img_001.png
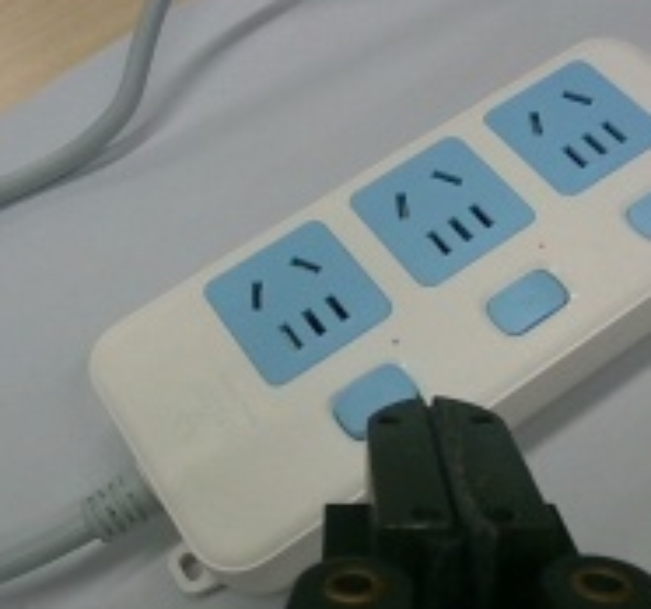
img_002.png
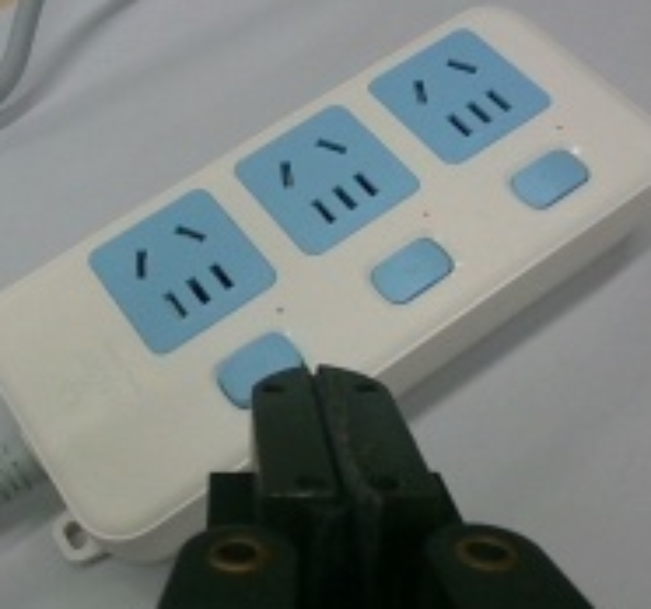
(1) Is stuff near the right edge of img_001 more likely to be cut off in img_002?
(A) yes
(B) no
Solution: B
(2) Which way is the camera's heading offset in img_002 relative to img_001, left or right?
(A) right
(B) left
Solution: A
